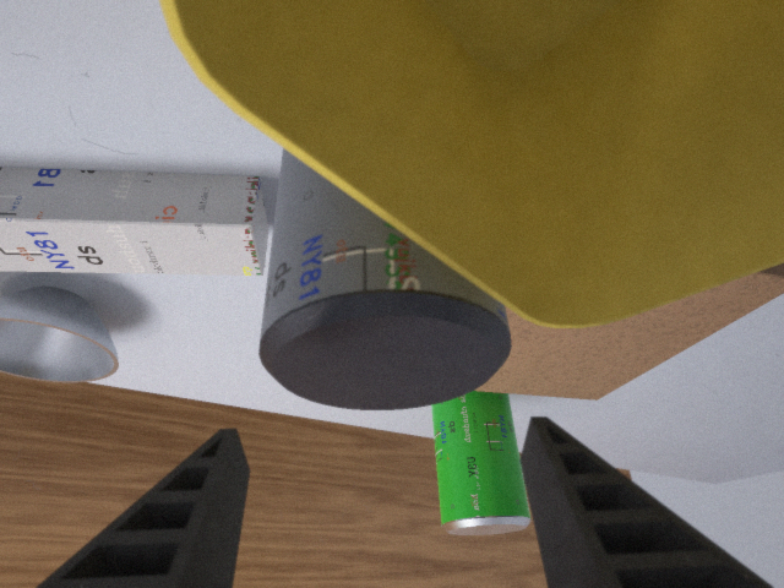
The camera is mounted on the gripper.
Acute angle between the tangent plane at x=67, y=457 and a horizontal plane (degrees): 90°
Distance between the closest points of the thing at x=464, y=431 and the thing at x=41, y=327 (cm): 23 centimeters
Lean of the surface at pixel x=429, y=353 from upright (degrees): 90°
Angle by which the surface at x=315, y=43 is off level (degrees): 90°
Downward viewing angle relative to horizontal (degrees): 33°
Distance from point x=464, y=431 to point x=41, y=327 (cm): 30 centimeters
